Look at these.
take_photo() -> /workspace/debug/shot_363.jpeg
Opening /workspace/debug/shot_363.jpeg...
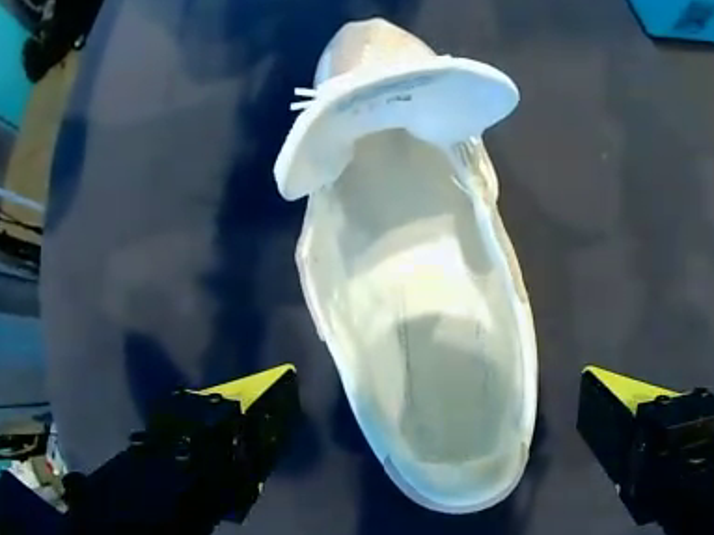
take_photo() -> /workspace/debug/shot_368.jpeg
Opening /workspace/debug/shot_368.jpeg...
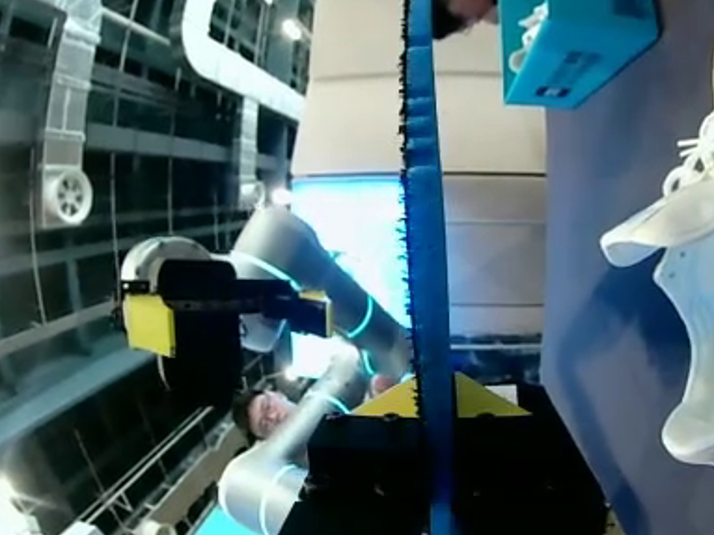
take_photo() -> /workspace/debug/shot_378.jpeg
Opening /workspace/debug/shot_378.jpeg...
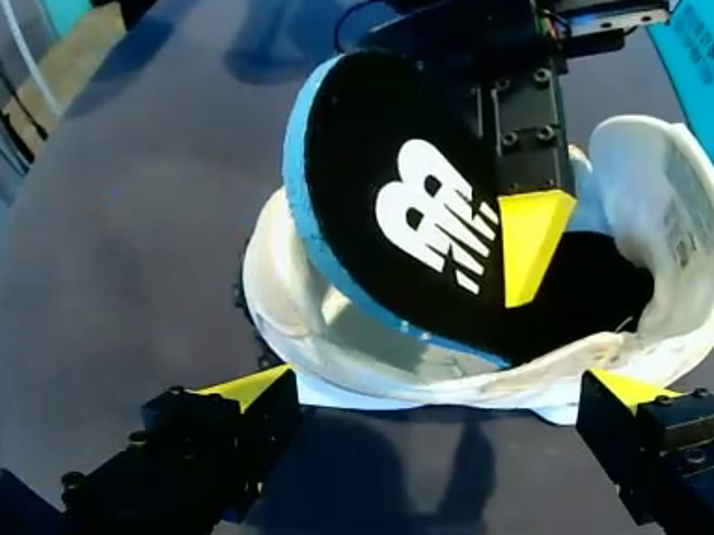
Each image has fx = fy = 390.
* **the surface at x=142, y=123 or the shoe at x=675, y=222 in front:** the shoe at x=675, y=222
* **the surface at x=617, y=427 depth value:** 80 millimeters
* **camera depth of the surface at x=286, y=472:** 191 millimeters
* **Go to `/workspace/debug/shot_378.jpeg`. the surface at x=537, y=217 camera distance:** 111 millimeters
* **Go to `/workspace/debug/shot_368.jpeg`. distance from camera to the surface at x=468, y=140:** 2003 millimeters
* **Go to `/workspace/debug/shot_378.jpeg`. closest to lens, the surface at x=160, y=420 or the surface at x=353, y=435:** the surface at x=160, y=420
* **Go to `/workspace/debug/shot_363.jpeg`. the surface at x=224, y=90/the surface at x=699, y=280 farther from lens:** the surface at x=224, y=90
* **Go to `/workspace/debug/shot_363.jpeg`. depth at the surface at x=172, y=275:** 287 millimeters
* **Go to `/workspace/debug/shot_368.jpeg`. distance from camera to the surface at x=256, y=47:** 6004 millimeters
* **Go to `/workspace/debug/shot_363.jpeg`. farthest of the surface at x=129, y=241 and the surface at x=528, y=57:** the surface at x=129, y=241
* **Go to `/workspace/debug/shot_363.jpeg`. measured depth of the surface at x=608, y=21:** 245 millimeters
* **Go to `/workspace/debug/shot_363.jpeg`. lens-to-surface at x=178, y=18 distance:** 339 millimeters
